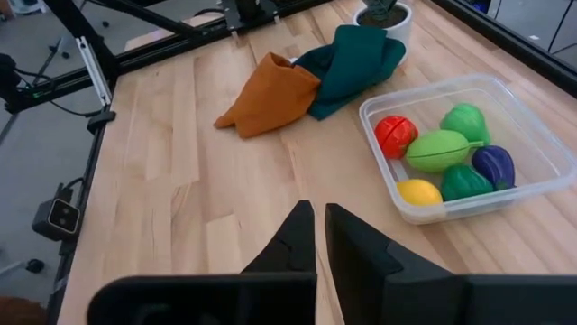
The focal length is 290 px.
Query: Determine the 3D coordinates of the produce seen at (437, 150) in the camera frame, defined as x forward, y left, z up, and express them in inches.
Result: 13.2, -6.8, 0.7
